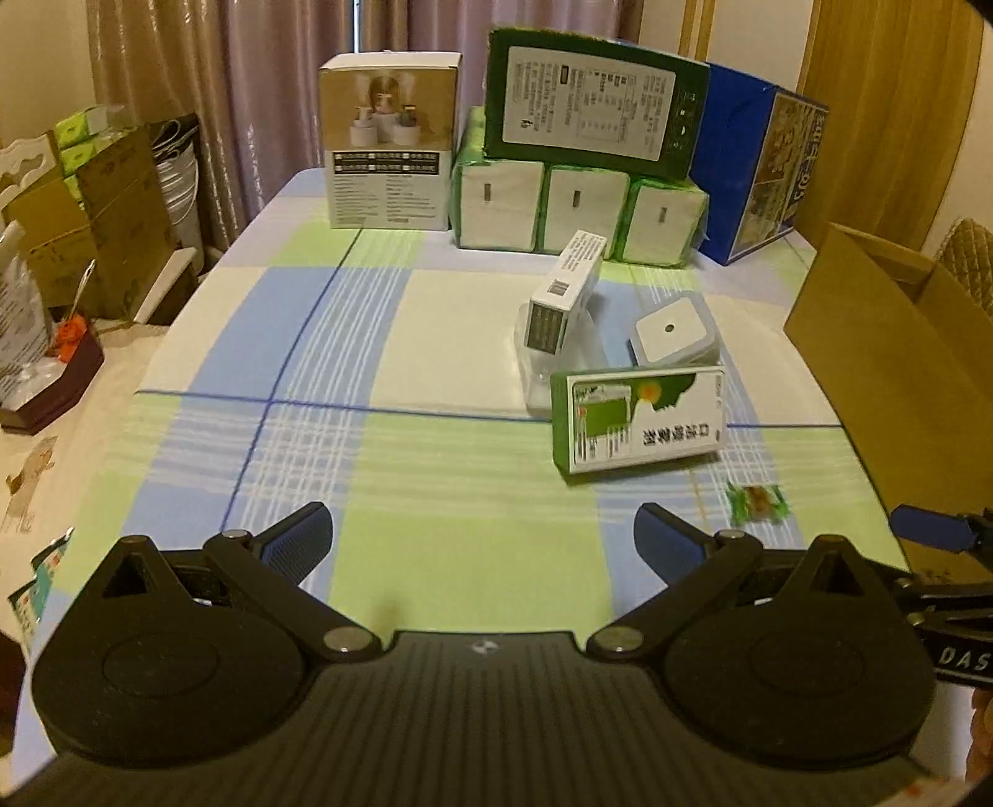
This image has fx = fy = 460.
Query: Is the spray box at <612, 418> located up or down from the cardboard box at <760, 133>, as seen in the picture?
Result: down
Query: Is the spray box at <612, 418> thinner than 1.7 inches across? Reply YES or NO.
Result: NO
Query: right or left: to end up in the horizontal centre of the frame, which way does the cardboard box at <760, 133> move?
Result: left
